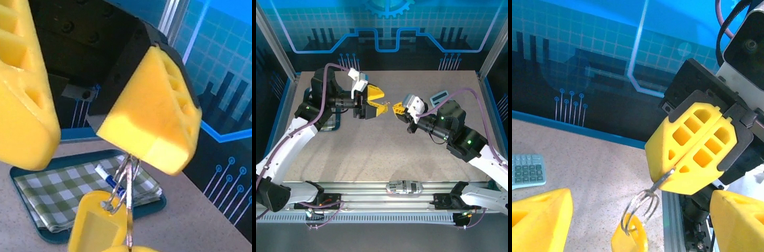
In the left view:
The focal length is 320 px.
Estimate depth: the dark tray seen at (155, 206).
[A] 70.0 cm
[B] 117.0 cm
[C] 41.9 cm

A

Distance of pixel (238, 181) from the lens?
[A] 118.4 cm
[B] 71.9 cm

B

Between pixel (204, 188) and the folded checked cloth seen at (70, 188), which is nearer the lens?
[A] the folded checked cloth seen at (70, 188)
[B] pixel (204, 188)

A

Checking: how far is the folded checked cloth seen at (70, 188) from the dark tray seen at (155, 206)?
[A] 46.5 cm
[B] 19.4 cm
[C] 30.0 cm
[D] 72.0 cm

B

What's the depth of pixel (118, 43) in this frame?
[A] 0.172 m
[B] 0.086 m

A

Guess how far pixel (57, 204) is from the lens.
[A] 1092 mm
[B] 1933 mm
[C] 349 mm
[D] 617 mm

D

